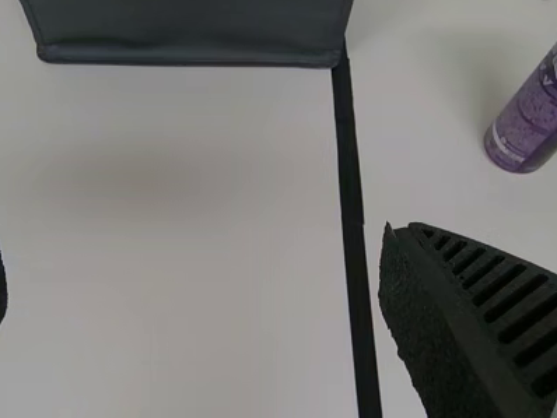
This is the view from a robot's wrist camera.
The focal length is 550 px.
Need depth of the purple can at (546, 115) from the camera. Tell me briefly.
Maybe 44.1 cm.

The table at (177, 150) closer than 30 cm to the lens? (Y/N)
N

How far from the camera would you say pixel (295, 295) is? Tell me briefly.
Pixel (295, 295) sits about 44.7 cm away.

How far apart, point to point, are the table at (177, 150) and the purple can at (546, 115)? Tell me briefly.
Straight line: 30.4 cm.

how far away is pixel (335, 280) from the camera in this shot
Tell me briefly.
Maybe 45.6 cm.

Give me the depth of pixel (540, 105). Tell me briefly.
43.9 cm from the camera.

i need the depth for pixel (358, 188)
Tell me briefly.
About 49.4 cm.

Depth to pixel (456, 227), please. Tell me briefly.
I'd estimate 48.8 cm.

